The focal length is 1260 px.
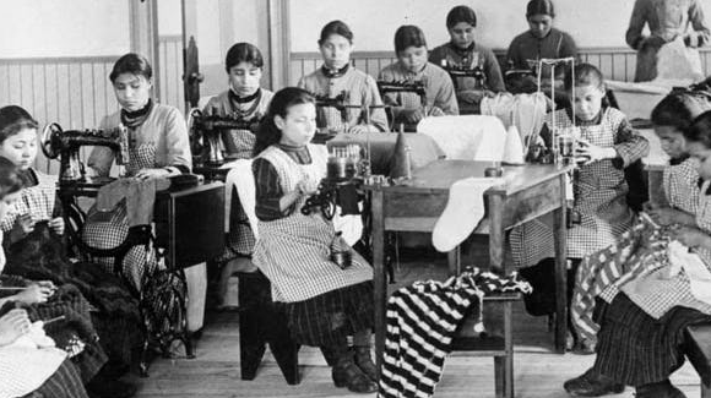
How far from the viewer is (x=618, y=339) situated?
13.9ft

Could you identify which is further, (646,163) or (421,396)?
(646,163)

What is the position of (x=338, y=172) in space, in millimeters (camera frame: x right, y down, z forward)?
(-59, -97, 4531)

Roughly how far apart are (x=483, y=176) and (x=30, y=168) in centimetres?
171

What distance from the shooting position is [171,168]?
5469mm

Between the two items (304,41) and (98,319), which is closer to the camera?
(98,319)

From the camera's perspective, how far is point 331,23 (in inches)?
271

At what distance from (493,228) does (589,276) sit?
0.52 metres

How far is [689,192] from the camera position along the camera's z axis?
4.67m

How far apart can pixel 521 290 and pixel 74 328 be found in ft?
4.91

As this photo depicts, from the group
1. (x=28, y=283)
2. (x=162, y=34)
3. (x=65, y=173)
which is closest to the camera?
(x=28, y=283)

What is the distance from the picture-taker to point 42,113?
8.68m

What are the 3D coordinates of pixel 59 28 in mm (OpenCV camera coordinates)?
(-2012, -1158, 8607)

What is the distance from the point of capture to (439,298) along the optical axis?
4247 millimetres

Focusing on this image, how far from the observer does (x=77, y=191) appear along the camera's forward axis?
5.09 meters

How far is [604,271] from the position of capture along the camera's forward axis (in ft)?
14.5

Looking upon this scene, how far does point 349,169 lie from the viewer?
4.55 m

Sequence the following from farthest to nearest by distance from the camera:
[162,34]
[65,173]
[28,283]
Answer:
1. [162,34]
2. [65,173]
3. [28,283]

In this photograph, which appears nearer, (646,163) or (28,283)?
(28,283)

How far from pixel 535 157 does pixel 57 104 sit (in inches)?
176

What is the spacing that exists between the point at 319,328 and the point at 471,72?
3146 millimetres

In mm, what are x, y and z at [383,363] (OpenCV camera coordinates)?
(95, 565, 4319)

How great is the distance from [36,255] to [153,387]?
71 centimetres
